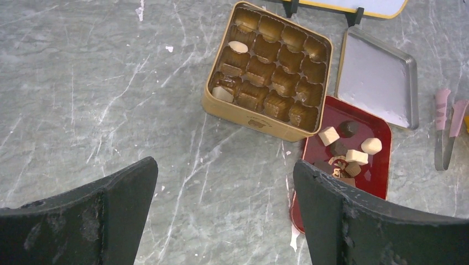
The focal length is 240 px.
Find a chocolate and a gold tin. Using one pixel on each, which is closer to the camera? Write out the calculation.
Chocolate: at (349, 126), depth ≈ 42.1 cm
Gold tin: at (274, 77), depth ≈ 37.9 cm
Compare the depths: 37.9 < 42.1
Closer to the camera: gold tin
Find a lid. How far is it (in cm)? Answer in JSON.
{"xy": [376, 78], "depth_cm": 49.3}
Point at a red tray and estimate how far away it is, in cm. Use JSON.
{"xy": [340, 112], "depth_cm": 44.5}
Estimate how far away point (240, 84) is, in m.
0.35
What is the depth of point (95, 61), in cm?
35.3
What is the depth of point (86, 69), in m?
0.35
